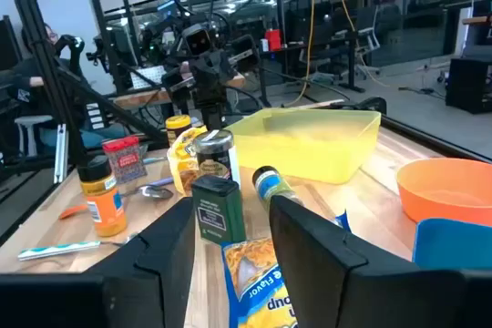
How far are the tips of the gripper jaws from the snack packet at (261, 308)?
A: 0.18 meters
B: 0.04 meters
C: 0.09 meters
A
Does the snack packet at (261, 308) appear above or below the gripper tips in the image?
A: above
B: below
B
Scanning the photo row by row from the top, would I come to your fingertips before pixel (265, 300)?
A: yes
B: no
A
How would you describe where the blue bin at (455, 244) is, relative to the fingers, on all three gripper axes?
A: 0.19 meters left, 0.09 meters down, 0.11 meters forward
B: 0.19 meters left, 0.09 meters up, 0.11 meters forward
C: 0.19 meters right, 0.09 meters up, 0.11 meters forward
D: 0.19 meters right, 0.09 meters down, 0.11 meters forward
D
